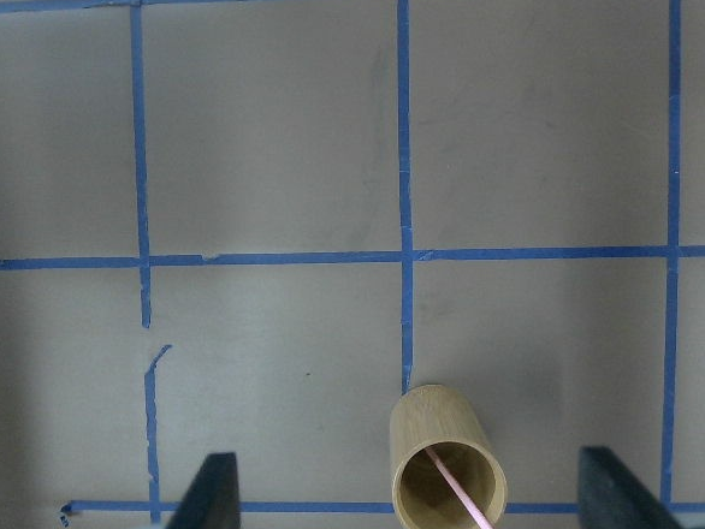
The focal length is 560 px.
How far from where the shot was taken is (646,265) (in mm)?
493

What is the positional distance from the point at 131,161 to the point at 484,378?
1.249 ft

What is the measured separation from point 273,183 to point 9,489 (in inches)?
15.82

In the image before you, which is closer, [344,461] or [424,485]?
[424,485]

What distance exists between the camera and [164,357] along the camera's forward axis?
0.533 metres

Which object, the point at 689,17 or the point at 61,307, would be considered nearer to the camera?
the point at 689,17

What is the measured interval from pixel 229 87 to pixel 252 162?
71 millimetres

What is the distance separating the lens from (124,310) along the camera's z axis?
53.2 cm

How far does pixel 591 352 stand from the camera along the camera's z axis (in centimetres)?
50.3

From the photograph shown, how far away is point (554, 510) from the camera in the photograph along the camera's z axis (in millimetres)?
517

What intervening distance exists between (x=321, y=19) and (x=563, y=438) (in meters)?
0.437

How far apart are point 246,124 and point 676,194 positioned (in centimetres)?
38.8

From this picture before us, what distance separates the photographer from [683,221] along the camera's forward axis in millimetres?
488

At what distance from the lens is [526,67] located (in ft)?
1.596

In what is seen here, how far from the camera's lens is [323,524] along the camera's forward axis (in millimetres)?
534

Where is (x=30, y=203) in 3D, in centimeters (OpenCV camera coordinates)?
(-30.3, -5.7, 53.1)

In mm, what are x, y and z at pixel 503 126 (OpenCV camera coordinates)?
(134, -122, 492)

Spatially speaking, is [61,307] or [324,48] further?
[61,307]

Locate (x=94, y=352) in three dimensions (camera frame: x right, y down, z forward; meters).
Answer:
(-0.246, 0.084, 0.538)

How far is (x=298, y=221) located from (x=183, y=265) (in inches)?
4.56

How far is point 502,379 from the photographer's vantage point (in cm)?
51.1
